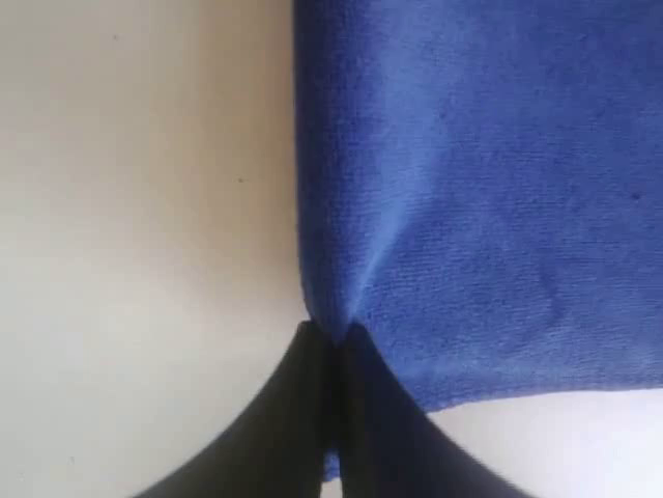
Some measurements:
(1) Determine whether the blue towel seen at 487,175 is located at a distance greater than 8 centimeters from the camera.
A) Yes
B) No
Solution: A)
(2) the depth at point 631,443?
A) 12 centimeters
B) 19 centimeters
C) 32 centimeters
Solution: B)
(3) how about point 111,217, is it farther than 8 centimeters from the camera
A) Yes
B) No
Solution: A)
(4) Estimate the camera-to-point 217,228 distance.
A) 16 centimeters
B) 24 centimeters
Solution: A)
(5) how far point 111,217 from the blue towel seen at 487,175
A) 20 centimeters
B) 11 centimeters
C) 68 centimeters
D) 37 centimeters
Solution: B)
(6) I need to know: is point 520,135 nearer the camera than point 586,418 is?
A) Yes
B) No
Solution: A)
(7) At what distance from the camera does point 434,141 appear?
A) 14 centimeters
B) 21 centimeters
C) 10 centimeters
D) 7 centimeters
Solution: A)
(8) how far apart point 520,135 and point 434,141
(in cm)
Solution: 3 centimeters
